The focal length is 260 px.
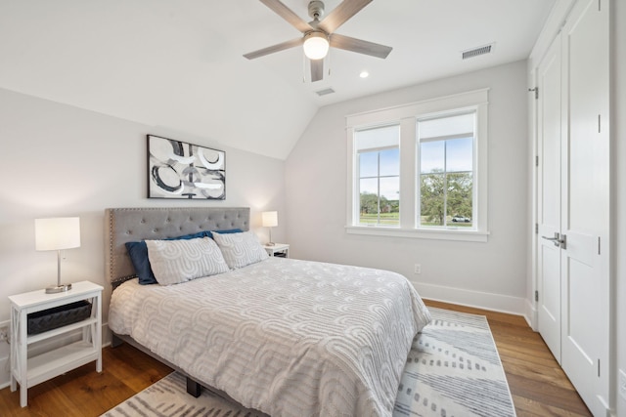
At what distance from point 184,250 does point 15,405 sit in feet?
4.47

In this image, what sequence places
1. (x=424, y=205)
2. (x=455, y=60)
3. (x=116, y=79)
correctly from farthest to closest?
1. (x=424, y=205)
2. (x=455, y=60)
3. (x=116, y=79)

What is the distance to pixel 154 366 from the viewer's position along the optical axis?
2092mm

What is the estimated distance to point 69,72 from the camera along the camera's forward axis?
2051 millimetres

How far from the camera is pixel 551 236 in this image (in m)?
2.27

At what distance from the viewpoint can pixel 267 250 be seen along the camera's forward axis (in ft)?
12.7

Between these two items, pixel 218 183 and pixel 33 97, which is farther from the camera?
pixel 218 183

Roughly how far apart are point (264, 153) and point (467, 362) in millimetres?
3620

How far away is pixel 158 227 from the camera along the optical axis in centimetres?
271

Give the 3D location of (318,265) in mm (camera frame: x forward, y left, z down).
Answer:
(2848, -58, 614)

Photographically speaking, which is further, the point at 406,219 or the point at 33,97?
the point at 406,219

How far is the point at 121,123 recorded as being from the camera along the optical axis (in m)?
2.52

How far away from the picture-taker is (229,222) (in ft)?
11.6

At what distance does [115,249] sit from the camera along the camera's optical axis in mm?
2354

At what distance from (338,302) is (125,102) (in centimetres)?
260

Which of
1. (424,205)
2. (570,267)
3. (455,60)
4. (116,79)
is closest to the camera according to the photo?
(570,267)

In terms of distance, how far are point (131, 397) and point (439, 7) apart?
3689 mm

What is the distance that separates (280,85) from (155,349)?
313cm

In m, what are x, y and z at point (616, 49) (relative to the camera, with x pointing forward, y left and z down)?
(1.40, -1.61, -0.85)

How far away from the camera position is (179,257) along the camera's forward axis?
235 centimetres

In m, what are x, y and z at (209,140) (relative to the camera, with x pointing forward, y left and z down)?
(3.37, 1.32, -0.88)

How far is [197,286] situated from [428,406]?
1.84m

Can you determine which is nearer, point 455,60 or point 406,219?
point 455,60
